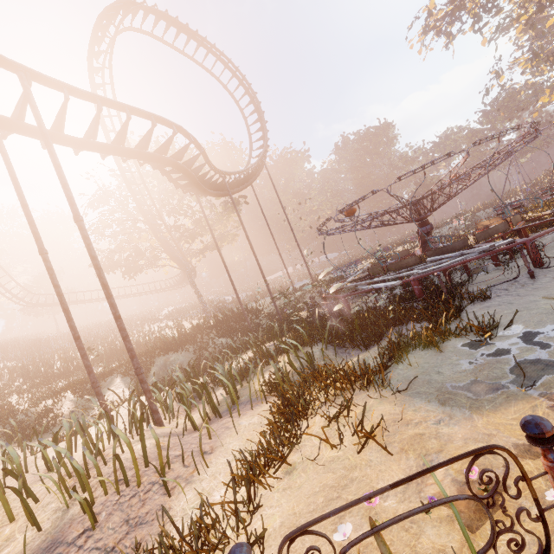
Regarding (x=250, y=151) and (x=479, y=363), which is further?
(x=250, y=151)

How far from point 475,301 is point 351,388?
14.9ft

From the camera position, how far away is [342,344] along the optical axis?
916 cm

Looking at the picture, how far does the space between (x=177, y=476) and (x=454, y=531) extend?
423cm

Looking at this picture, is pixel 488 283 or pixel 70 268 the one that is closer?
pixel 488 283

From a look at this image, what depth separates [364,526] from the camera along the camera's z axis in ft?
8.63

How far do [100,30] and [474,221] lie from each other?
3925cm

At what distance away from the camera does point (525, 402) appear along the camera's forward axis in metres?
3.29

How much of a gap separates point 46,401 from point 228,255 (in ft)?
201

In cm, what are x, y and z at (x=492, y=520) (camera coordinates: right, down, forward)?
(131, 149, 169)

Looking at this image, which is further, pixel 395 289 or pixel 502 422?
pixel 395 289

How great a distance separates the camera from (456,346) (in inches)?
209

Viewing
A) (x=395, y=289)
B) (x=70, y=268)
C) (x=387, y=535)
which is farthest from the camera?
(x=70, y=268)

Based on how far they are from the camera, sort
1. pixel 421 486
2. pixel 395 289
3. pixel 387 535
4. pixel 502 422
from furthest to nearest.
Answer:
pixel 395 289, pixel 502 422, pixel 421 486, pixel 387 535

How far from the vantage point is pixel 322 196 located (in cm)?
7681

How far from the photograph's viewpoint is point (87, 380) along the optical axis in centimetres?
1445

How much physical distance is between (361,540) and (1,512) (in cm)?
703

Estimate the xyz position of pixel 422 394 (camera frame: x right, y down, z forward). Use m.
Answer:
(2.24, 1.80, 4.25)

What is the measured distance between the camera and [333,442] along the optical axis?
3.97m

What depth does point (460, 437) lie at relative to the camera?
3.21 metres

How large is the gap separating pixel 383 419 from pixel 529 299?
16.1 ft

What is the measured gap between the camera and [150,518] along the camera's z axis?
4027 millimetres

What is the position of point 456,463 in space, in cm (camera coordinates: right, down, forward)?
(187, 194, 288)
